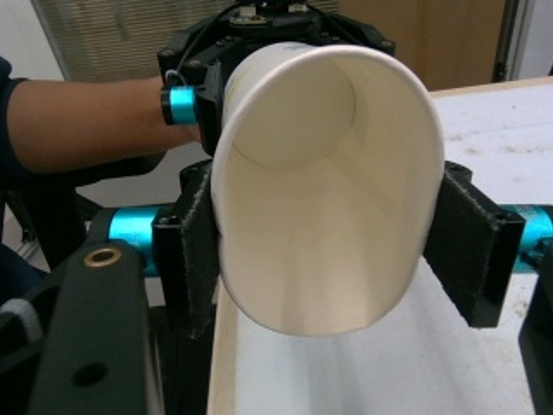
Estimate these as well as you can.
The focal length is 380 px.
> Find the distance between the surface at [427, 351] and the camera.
Approx. 20.2 cm
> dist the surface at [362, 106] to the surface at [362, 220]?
Approx. 4.1 cm
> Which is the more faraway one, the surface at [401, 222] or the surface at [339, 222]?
The surface at [339, 222]
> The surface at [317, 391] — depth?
Approx. 19.4 cm
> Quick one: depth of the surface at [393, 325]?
Approx. 22.0 cm
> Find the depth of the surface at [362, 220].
Approx. 12.6 cm
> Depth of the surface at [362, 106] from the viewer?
Approx. 13.3 cm
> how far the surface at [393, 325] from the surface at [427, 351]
Approx. 2.4 cm
